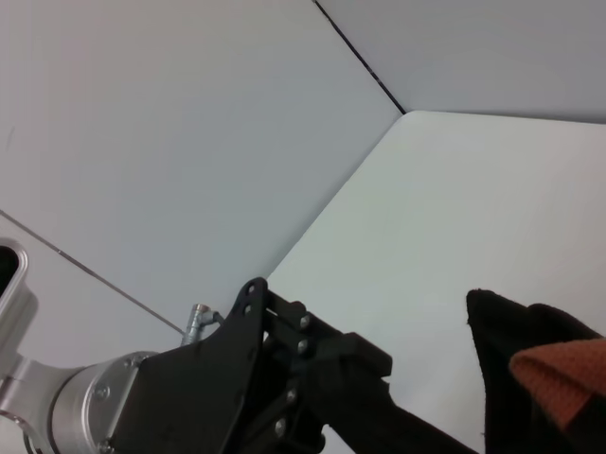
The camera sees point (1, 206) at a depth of 0.567 m.
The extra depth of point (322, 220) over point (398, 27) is 0.128 m.
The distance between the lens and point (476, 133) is 0.613 m.
